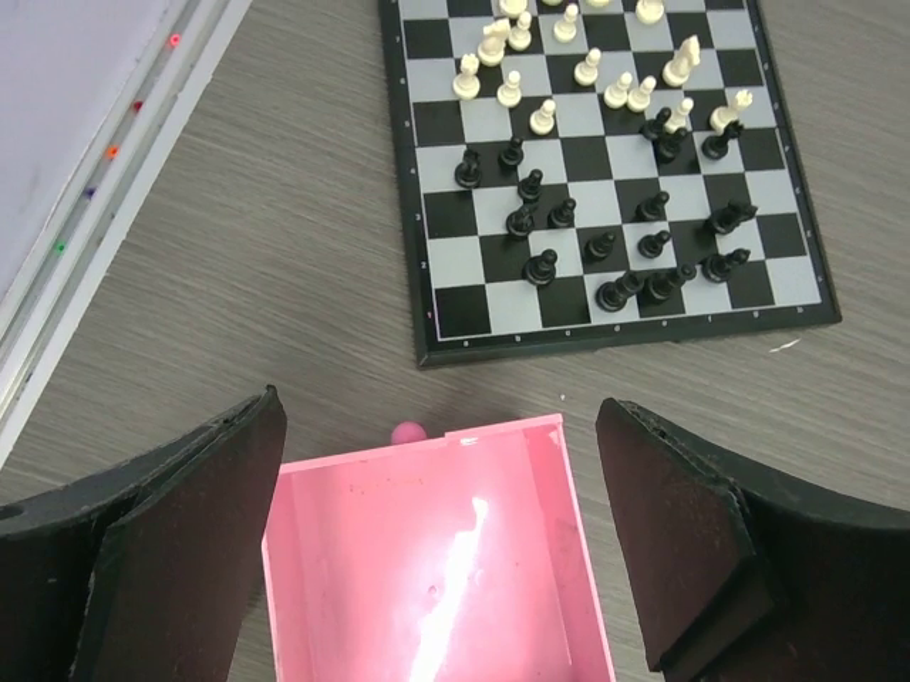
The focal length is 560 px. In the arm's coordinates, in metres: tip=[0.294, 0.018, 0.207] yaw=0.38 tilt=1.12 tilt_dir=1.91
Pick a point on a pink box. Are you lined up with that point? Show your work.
Pink box: at (424, 561)
Going straight down, the gripper lands at: (422, 442)
Gap right in the picture: about 0.005 m
Gap up in the picture: about -0.063 m
Picture right, in the arm's axes = (cos(yaw), sin(yaw)) = (cos(0.38), sin(0.38)) = (0.929, 0.371)
Picture up, in the arm's axes = (-sin(yaw), cos(yaw)) = (-0.371, 0.929)
Move = gap right * picture right + gap up * picture up = 0.005 * (0.929, 0.371) + (-0.063) * (-0.371, 0.929) = (0.028, -0.057) m
Goal = tip + move = (0.294, 0.018) + (0.028, -0.057) = (0.322, -0.039) m
Distance to move = sqrt(0.028^2 + (-0.057)^2) = 0.064 m
Lined up (within 0.02 m)? 0.064 >= 0.02, so no
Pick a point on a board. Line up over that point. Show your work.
Board: at (475, 306)
Going straight down, the gripper lands at: (422, 442)
Gap right in the picture: about 0.033 m
Gap up in the picture: about 0.086 m
Picture right, in the arm's axes = (cos(yaw), sin(yaw)) = (cos(0.38), sin(0.38)) = (0.929, 0.371)
Picture up, in the arm's axes = (-sin(yaw), cos(yaw)) = (-0.371, 0.929)
Move = gap right * picture right + gap up * picture up = 0.033 * (0.929, 0.371) + 0.086 * (-0.371, 0.929) = (-0.001, 0.092) m
Goal = tip + move = (0.294, 0.018) + (-0.001, 0.092) = (0.293, 0.110) m
Distance to move = sqrt((-0.001)^2 + 0.092^2) = 0.092 m
Lined up already (within 0.02 m)? 0.092 >= 0.02, so no
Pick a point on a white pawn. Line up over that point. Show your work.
White pawn: at (617, 93)
Going straight down, the gripper lands at: (422, 442)
Gap right in the picture: about 0.128 m
Gap up in the picture: about 0.232 m
Picture right, in the arm's axes = (cos(yaw), sin(yaw)) = (cos(0.38), sin(0.38)) = (0.929, 0.371)
Picture up, in the arm's axes = (-sin(yaw), cos(yaw)) = (-0.371, 0.929)
Move = gap right * picture right + gap up * picture up = 0.128 * (0.929, 0.371) + 0.232 * (-0.371, 0.929) = (0.033, 0.263) m
Goal = tip + move = (0.294, 0.018) + (0.033, 0.263) = (0.327, 0.281) m
Distance to move = sqrt(0.033^2 + 0.263^2) = 0.265 m
Lined up already (within 0.02 m)? 0.265 >= 0.02, so no
